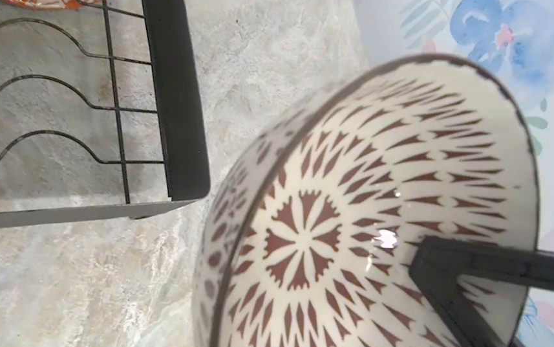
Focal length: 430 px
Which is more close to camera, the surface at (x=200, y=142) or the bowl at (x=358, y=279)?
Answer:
It's the bowl at (x=358, y=279).
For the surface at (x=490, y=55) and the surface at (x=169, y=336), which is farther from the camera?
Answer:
The surface at (x=490, y=55), by depth.
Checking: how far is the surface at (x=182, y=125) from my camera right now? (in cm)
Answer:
I'd estimate 29.2 centimetres.
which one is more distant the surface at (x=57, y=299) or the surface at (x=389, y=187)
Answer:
It would be the surface at (x=57, y=299).
